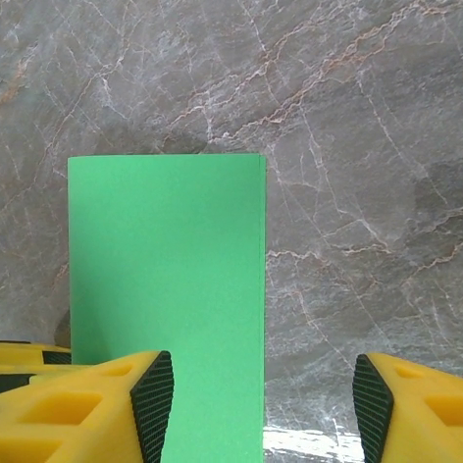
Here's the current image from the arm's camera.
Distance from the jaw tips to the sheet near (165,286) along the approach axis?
2.3 in.

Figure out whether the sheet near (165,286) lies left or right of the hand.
Left.

